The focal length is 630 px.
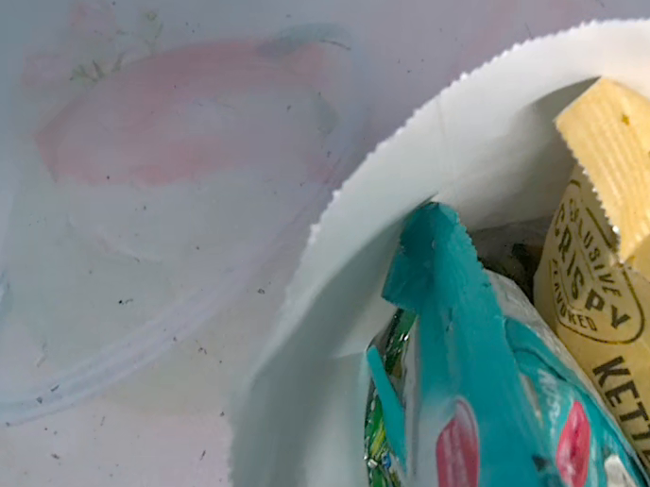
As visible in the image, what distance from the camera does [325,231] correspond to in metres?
0.115

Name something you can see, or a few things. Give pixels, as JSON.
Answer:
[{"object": "green pouch", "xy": [389, 473]}]

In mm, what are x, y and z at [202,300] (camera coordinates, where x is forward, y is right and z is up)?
(397, -61, -30)

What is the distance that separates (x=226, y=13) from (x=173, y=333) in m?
0.179

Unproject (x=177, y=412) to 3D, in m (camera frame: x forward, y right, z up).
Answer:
(0.390, -0.072, -0.086)

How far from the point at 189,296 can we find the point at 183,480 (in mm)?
92

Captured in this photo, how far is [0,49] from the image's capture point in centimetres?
44.6

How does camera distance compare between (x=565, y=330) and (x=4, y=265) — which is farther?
(x=4, y=265)

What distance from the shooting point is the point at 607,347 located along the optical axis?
157 millimetres

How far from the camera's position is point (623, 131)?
12.0 centimetres

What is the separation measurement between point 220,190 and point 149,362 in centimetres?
9.6

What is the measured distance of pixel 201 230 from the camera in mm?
403

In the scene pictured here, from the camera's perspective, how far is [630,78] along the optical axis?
115mm

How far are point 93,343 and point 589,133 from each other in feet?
1.116

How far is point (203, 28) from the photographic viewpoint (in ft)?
1.386

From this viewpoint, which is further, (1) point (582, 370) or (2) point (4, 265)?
(2) point (4, 265)

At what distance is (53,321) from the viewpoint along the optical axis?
41.3 cm
